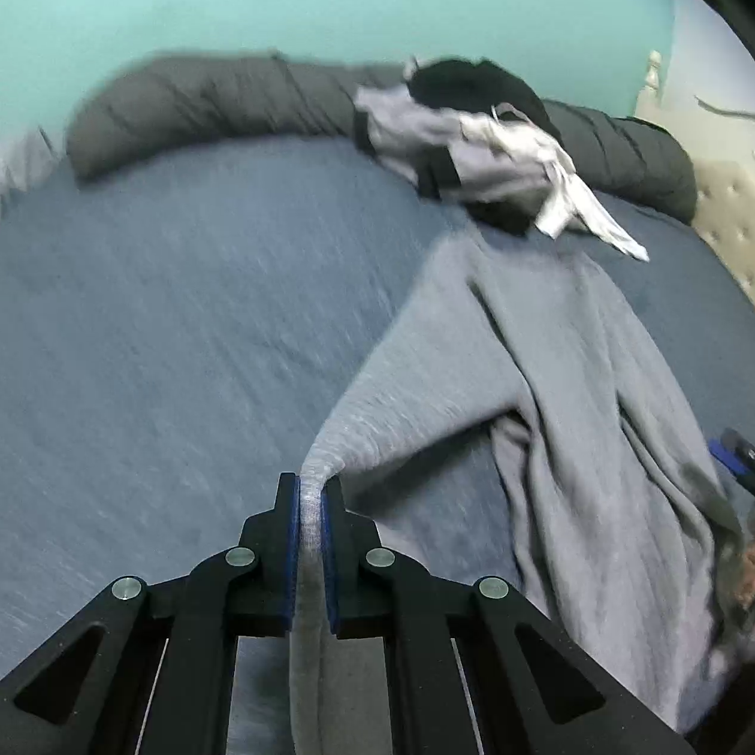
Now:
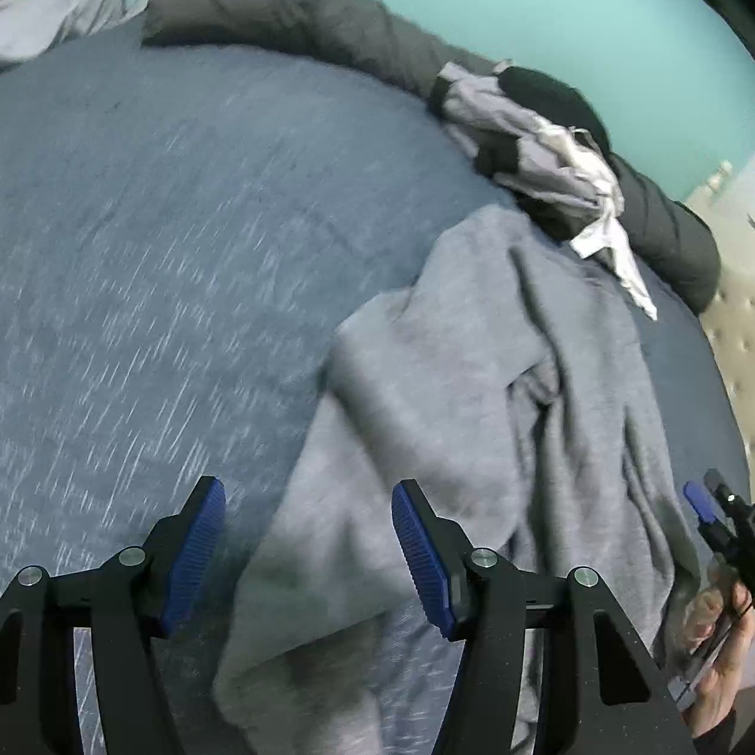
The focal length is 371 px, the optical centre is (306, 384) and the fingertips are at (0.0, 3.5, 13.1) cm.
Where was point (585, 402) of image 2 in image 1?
[565, 424]
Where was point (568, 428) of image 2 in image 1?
[552, 459]
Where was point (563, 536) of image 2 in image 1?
[559, 567]
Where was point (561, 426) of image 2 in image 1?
[545, 460]
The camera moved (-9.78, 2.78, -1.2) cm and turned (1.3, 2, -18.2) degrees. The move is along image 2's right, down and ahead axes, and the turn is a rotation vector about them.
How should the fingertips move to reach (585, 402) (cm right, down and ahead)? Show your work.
In image 1: (565, 424)
Lens distortion: too large to triangulate
Depth: about 22.9 cm
Right of the camera: about 21.8 cm
Down from the camera: about 1.4 cm
From the fingertips = (right, down, depth) - fingertips = (21.8, 1.4, 22.9) - (0.0, 3.5, 13.1) = (21.8, -2.1, 9.8) cm
Would the fingertips close on that exact spot? no
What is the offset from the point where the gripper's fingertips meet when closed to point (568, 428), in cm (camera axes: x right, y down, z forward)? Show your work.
In image 1: (552, 459)
Lens distortion: too large to triangulate
Depth: about 22.3 cm
Right of the camera: about 19.5 cm
Down from the camera: about 3.3 cm
From the fingertips = (right, down, depth) - fingertips = (19.5, 3.3, 22.3) - (0.0, 3.5, 13.1) = (19.5, -0.2, 9.2) cm
Would the fingertips close on that exact spot? no
